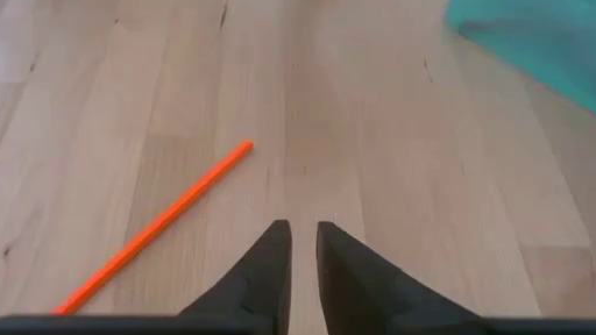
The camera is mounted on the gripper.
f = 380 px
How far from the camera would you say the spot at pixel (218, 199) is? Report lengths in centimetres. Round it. 23 centimetres
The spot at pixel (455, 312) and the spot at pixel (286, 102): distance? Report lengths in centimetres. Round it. 23 centimetres
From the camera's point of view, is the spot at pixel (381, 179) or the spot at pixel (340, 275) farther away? the spot at pixel (381, 179)
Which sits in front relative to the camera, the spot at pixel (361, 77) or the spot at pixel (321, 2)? the spot at pixel (361, 77)
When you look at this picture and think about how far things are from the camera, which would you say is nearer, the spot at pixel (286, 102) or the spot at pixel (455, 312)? the spot at pixel (455, 312)
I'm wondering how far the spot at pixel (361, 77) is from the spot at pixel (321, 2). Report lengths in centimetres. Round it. 9 centimetres
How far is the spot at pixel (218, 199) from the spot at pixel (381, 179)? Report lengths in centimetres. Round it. 11 centimetres
